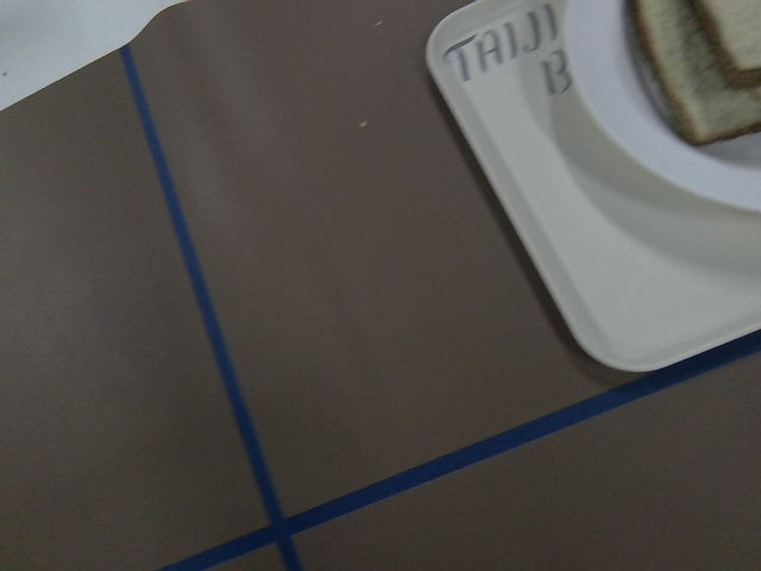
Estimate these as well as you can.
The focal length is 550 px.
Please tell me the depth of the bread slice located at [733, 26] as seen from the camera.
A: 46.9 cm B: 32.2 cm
B
